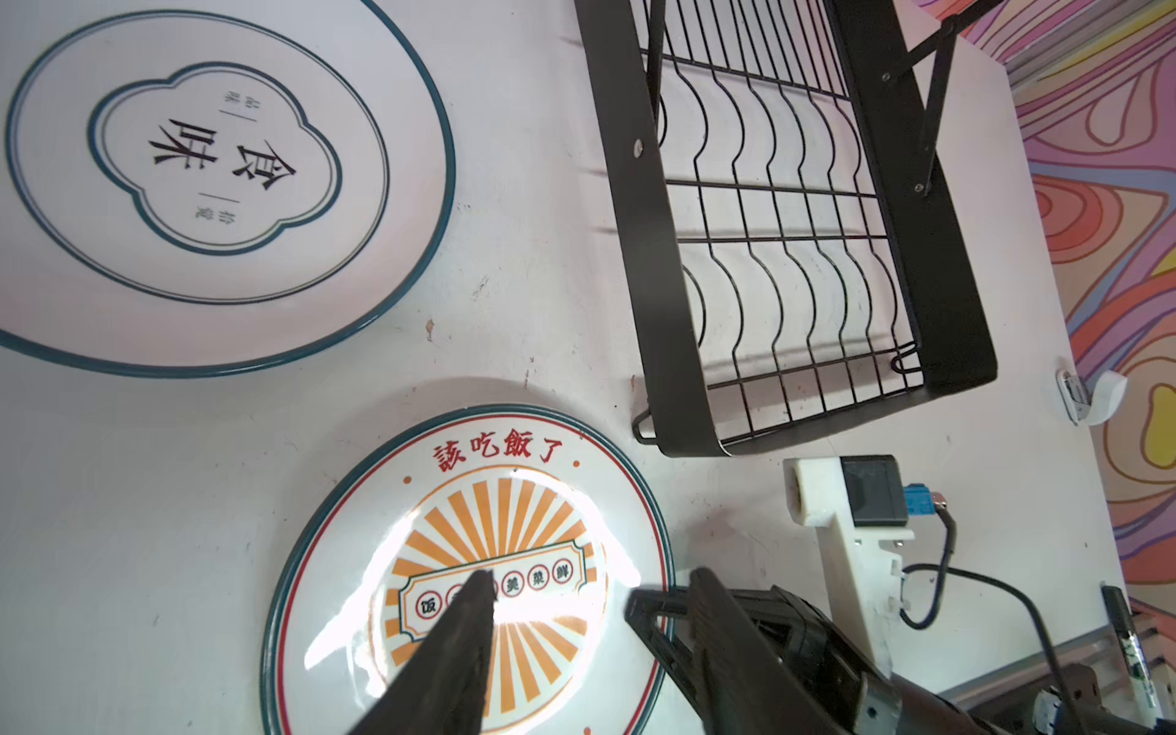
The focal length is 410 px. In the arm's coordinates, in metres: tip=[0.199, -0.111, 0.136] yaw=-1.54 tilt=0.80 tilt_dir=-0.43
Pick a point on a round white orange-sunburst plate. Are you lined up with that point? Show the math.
Round white orange-sunburst plate: pixel (500, 488)
Spot straight below the gripper: (484, 527)
Gap right in the image ≈ 0.006 m
Gap up in the image ≈ 0.017 m
Image right, in the arm's axes = (cos(yaw), sin(yaw)) = (cos(-1.54), sin(-1.54)) = (0.031, -1.000)
Image up, in the arm's axes = (-sin(yaw), cos(yaw)) = (1.000, 0.031)
Move = gap right * image right + gap up * image up = 0.006 * (0.031, -1.000) + 0.017 * (1.000, 0.031) = (0.017, -0.005) m
Goal = tip + move = (0.199, -0.111) + (0.017, -0.005) = (0.216, -0.116) m
Length of the move = sqrt(0.017^2 + (-0.005)^2) = 0.018 m
Lined up (within 0.02 m)? 0.018 < 0.02, so yes
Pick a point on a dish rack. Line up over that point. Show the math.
Dish rack: pixel (810, 312)
Spot straight below the gripper: (484, 527)
Gap right in the image ≈ 0.234 m
Gap up in the image ≈ 0.133 m
Image right, in the arm's axes = (cos(yaw), sin(yaw)) = (cos(-1.54), sin(-1.54)) = (0.031, -1.000)
Image up, in the arm's axes = (-sin(yaw), cos(yaw)) = (1.000, 0.031)
Move = gap right * image right + gap up * image up = 0.234 * (0.031, -1.000) + 0.133 * (1.000, 0.031) = (0.140, -0.230) m
Goal = tip + move = (0.199, -0.111) + (0.140, -0.230) = (0.339, -0.341) m
Length of the move = sqrt(0.140^2 + (-0.230)^2) = 0.269 m
Lined up already (within 0.02 m)? 0.269 >= 0.02, so no
